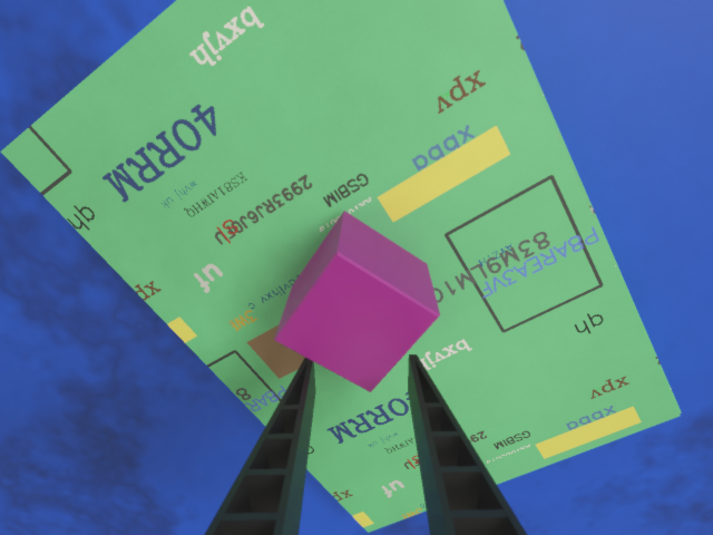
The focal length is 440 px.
[request] How far away does the cube at (x=358, y=304) sit from the point where this was shot?
(A) 85mm (B) 120mm (C) 42mm (D) 60mm
[reply] B
[request] Which is at less depth: the point at (x=187, y=26) or the point at (x=77, y=465)?
(A) the point at (x=77, y=465) (B) the point at (x=187, y=26)
[reply] B
[request] What depth does the camera see the point at (x=31, y=499) at?
(A) 1127mm (B) 238mm (C) 518mm
[reply] B
[request] Which is at less depth: the book at (x=394, y=146) or the point at (x=71, y=368)?
(A) the point at (x=71, y=368) (B) the book at (x=394, y=146)
[reply] B
[request] The point at (x=74, y=193) or the point at (x=263, y=11), farther from camera?
(A) the point at (x=263, y=11) (B) the point at (x=74, y=193)
[reply] B
[request] How far would I have to move to get from the book at (x=394, y=146) to the point at (x=187, y=26) in a straight line?
(A) 124mm (B) 66mm
[reply] B
